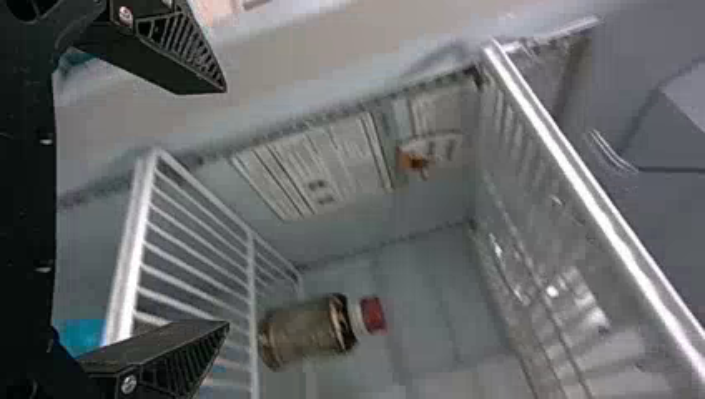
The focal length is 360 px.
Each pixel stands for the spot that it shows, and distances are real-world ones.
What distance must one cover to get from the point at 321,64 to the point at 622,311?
0.825 ft

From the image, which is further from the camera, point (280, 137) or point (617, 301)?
point (280, 137)

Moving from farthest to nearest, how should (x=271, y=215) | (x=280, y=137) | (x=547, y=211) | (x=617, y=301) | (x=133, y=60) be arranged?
(x=271, y=215), (x=280, y=137), (x=547, y=211), (x=617, y=301), (x=133, y=60)

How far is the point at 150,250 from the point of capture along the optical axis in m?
0.259

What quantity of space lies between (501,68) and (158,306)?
11.55 inches

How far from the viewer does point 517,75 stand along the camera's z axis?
0.771 feet

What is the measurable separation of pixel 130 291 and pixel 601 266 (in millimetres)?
280

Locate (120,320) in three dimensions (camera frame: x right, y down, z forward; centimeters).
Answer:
(-14.2, 7.3, 21.4)

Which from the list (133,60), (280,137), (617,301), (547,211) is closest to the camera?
(133,60)

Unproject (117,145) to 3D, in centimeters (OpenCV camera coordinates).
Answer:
(-20.4, -4.4, 30.4)

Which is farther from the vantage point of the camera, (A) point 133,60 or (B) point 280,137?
(B) point 280,137

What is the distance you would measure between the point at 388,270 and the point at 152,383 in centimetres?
45.6

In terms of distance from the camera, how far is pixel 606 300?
20.4cm

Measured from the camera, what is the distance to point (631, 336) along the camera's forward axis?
191 millimetres

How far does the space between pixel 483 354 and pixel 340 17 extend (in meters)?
0.430

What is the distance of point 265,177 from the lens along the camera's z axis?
1.218 ft

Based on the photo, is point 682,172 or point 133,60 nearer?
point 133,60

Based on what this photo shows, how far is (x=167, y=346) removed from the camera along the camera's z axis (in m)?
0.121

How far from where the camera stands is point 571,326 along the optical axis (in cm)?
27.2

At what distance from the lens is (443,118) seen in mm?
351

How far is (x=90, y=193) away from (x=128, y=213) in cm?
12.6

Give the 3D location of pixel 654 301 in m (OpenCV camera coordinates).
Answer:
(0.129, 0.045, 0.156)

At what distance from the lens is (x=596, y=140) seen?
16.81 inches
